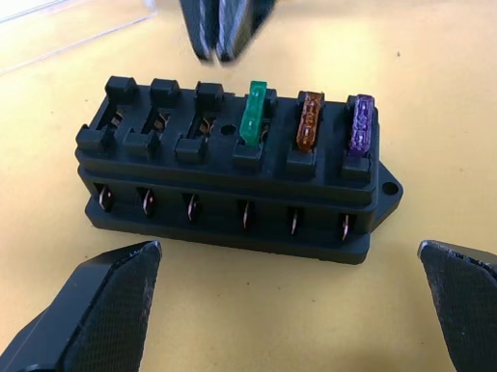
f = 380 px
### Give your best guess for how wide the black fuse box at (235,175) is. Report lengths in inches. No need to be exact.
About 2 in.

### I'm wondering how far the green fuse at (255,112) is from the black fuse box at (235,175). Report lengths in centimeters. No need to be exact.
Somewhere around 2 cm.

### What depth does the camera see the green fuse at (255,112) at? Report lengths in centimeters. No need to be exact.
11 cm from the camera.

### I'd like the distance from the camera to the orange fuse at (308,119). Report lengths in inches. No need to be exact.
Approximately 4 in.

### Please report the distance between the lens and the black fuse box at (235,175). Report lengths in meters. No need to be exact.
0.11 m.

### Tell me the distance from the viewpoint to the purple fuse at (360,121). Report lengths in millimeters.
Close to 104 mm.

